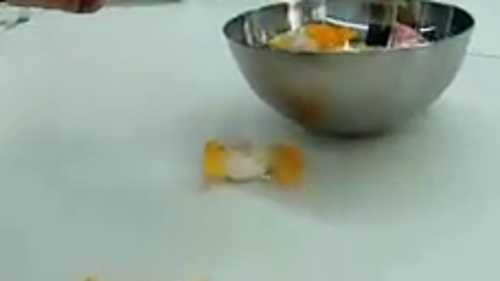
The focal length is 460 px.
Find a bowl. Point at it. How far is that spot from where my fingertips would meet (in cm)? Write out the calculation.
Where the fingertips would meet: pixel (295, 280), depth ≈ 12.8 cm
Bowl: pixel (371, 88), depth ≈ 28.8 cm
Ahead = object depth - fingertip depth = 28.8 - 12.8 = 16.0 cm
Right of the fingertips ≈ 6.1 cm
Down from the fingertips ≈ -5.7 cm
Straight-line distance = √(ahead² + right² + down²) = √(16.0² + 6.1² + (-5.7)²) = 18.0 cm
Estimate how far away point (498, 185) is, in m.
0.271
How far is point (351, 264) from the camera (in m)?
0.226
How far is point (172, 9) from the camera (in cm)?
104.6
